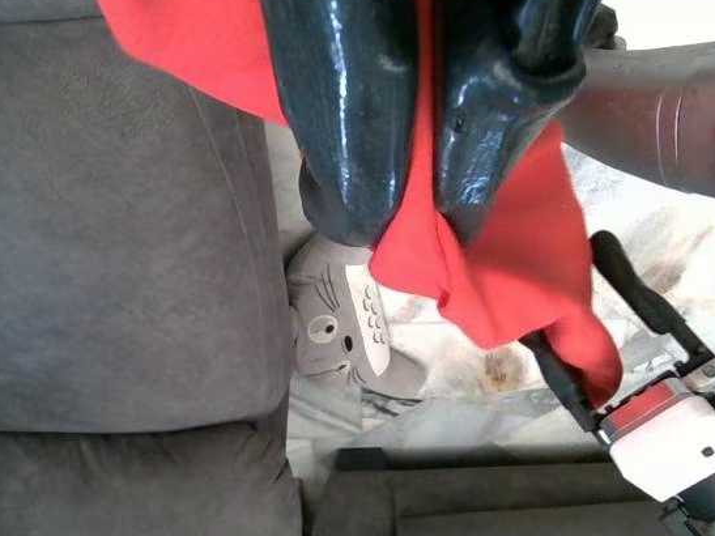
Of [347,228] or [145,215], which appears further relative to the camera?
[145,215]

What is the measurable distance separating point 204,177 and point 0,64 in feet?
0.549

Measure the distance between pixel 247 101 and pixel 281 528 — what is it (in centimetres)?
68.7

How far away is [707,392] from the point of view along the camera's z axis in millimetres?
234

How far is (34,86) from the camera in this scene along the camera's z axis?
40.1 centimetres

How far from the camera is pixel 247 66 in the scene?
8.0 centimetres

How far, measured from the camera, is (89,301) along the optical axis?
1.680ft

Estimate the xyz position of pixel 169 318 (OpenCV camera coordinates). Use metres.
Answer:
(-0.196, 0.053, 0.548)

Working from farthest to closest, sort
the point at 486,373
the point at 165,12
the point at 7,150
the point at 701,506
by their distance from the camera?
the point at 486,373
the point at 7,150
the point at 701,506
the point at 165,12

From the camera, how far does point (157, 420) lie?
648 mm

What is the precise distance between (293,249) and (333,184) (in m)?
0.980

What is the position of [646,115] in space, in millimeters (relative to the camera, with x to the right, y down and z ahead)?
(180, -95, 316)

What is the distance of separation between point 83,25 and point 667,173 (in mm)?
422

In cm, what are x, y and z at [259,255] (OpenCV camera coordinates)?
(-11.1, -1.4, 59.5)

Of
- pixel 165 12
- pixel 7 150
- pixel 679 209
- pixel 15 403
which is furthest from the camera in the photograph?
pixel 679 209

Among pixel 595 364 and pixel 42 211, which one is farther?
pixel 42 211

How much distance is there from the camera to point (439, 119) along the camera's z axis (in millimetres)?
63

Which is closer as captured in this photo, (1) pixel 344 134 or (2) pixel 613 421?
(1) pixel 344 134

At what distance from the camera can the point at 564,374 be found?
25.0cm

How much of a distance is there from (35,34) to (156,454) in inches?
19.02

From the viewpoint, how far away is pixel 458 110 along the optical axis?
60 millimetres

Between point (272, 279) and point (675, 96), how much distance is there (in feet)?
1.543

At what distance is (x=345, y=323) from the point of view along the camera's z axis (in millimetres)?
1028
